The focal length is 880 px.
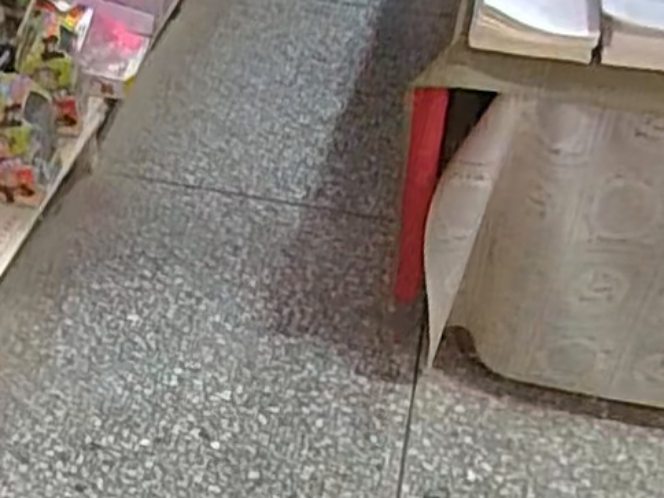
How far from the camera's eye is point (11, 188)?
1.361 metres

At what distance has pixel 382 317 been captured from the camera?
1.514m

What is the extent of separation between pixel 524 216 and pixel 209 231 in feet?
2.066

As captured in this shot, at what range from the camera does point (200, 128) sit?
1872 mm

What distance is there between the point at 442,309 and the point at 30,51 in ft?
2.640

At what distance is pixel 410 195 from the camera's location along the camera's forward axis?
1.301m

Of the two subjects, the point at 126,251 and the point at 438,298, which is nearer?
the point at 438,298

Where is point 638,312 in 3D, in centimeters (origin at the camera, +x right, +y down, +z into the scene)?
(41.4, 8.9, 128.9)

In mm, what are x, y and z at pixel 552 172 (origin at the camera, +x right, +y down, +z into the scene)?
(269, -94, 1162)

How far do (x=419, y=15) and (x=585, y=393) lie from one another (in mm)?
1303

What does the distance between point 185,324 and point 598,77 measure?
729 millimetres

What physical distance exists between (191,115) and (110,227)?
41.1 centimetres

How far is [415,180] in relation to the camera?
1.279 meters

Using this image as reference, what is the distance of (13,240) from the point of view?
133.3cm

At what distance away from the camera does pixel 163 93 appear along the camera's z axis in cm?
192.5

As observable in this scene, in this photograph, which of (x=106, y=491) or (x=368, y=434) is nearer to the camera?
(x=106, y=491)

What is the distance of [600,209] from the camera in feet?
3.958

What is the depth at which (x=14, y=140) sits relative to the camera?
1.320 metres

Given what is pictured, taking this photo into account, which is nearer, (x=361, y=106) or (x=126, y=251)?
(x=126, y=251)

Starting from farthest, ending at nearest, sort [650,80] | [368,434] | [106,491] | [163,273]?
[163,273] > [368,434] > [106,491] > [650,80]

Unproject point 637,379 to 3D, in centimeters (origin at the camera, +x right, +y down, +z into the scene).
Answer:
(43.5, 19.2, 135.4)

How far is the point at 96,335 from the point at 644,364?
827 mm

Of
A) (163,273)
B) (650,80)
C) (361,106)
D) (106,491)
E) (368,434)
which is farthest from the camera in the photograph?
(361,106)
